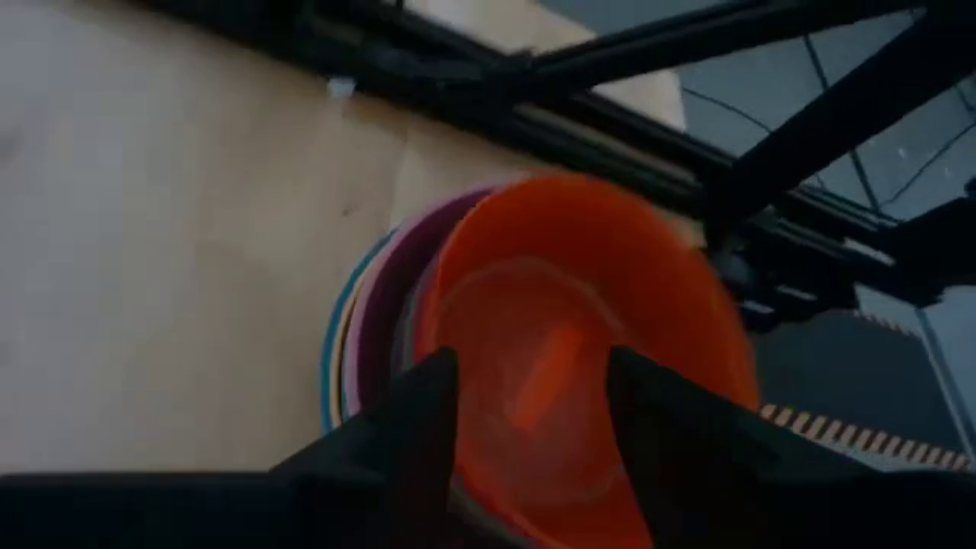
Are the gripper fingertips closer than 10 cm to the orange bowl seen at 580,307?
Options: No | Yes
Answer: Yes
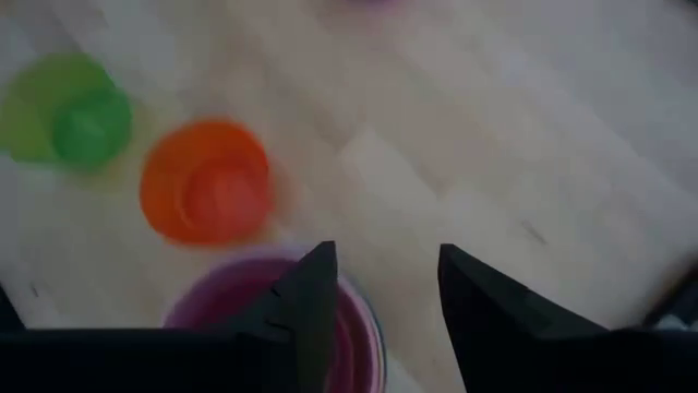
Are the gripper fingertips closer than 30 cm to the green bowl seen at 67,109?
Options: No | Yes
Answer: No
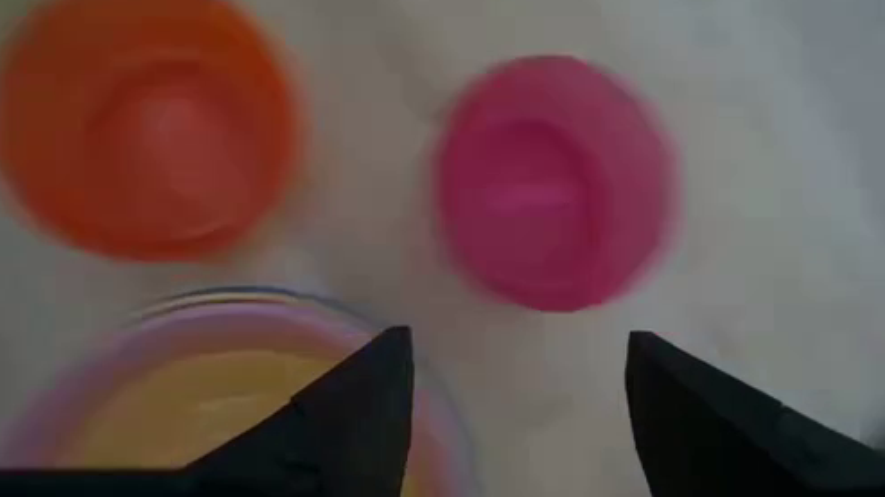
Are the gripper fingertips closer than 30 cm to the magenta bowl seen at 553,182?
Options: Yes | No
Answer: Yes
